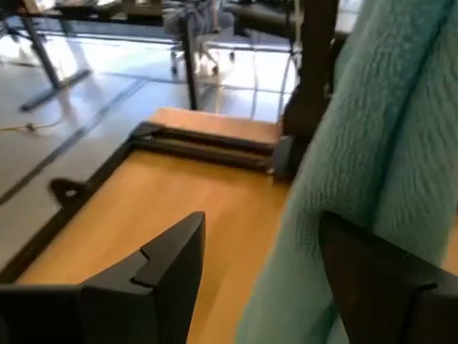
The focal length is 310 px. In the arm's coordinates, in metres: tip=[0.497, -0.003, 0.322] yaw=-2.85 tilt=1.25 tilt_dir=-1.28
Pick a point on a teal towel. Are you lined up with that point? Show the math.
Teal towel: pixel (382, 171)
Spot straight below the gripper: below the image
Error right in the image ≈ 0.035 m
Error up in the image ≈ 0.001 m
Image right, in the arm's axes = (cos(yaw), sin(yaw)) = (cos(-2.85), sin(-2.85)) = (-0.958, -0.287)
Image up, in the arm's axes = (-sin(yaw), cos(yaw)) = (0.287, -0.958)
Move = error right × image right + error up × image up = 0.035 × (-0.958, -0.287) + 0.001 × (0.287, -0.958) = (-0.033, -0.011) m
Goal = tip + move = (0.497, -0.003) + (-0.033, -0.011) = (0.464, -0.014) m
Distance to move = √((-0.033)² + (-0.011)²) = 0.035 m
Lined up (within 0.02 m)? 0.035 ≥ 0.02, so no
